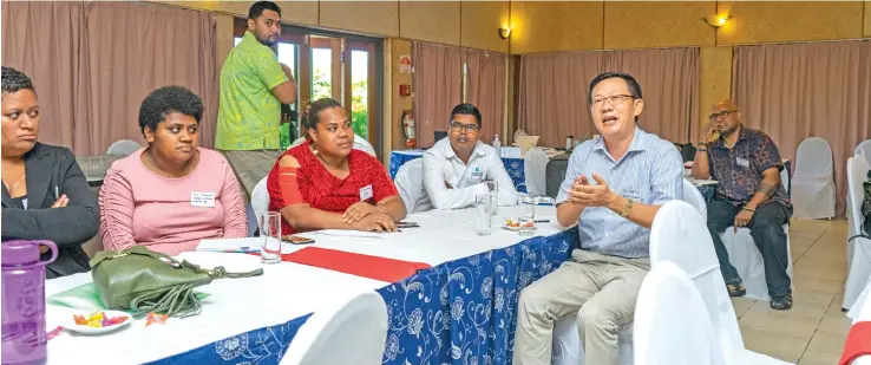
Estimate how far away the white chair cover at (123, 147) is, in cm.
490.6
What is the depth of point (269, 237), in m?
2.023
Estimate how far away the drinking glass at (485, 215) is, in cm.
264.3
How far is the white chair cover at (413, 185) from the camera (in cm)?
376.2
